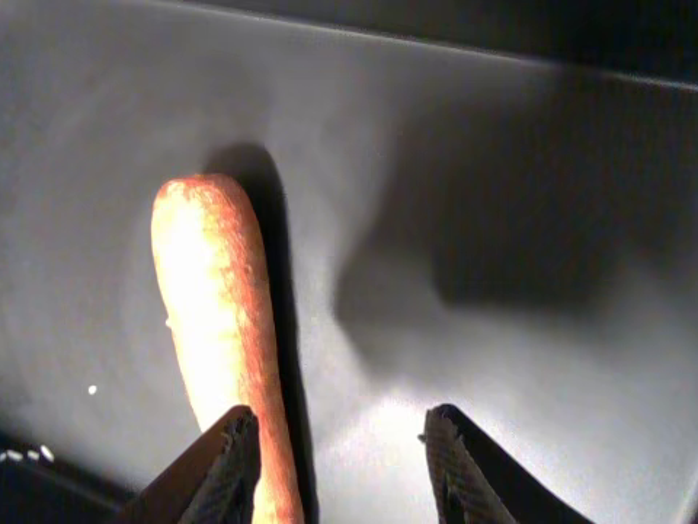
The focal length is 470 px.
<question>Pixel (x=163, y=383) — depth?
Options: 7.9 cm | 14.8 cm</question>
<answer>14.8 cm</answer>
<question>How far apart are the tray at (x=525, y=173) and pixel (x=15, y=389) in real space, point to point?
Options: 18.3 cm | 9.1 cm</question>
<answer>18.3 cm</answer>
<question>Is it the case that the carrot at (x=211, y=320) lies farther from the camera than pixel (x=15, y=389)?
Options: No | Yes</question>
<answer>No</answer>
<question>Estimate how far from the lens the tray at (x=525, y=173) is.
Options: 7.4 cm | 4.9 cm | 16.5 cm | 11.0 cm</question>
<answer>11.0 cm</answer>
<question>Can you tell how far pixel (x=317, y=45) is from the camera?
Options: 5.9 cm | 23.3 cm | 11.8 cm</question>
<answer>11.8 cm</answer>
